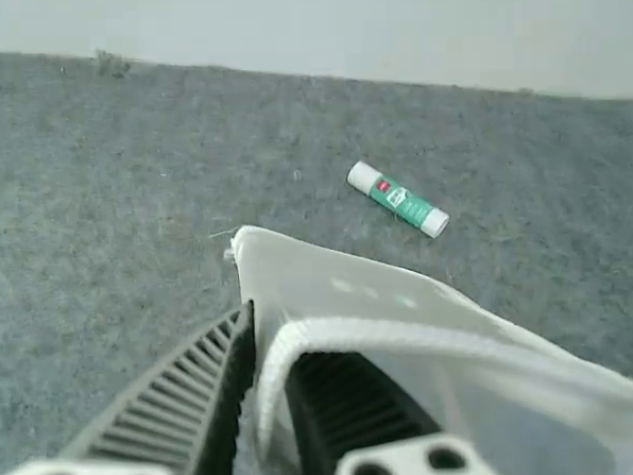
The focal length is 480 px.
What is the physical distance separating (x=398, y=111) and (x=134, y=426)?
365 mm

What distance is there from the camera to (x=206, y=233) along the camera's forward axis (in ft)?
1.099

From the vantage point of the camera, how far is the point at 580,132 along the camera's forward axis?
0.383 meters

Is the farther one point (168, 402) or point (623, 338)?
point (623, 338)

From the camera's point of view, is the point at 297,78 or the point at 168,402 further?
the point at 297,78

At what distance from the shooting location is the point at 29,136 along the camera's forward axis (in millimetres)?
380

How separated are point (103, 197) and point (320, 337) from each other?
0.982 ft

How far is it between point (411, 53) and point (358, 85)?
64mm

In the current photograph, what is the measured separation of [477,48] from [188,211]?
11.72 inches

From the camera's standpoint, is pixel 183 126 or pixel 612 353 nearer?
pixel 612 353

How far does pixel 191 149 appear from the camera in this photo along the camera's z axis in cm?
37.9

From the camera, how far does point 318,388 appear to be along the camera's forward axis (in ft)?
0.311

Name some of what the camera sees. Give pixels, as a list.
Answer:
- pouch [416, 305]

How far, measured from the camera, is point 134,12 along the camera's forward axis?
18.02 inches

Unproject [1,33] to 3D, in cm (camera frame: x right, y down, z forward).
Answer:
(-30.9, -20.0, 46.9)

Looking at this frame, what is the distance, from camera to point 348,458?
72mm

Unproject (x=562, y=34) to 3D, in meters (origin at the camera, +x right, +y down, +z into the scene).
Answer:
(0.219, -0.180, 0.433)

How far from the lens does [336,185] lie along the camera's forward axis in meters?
0.356
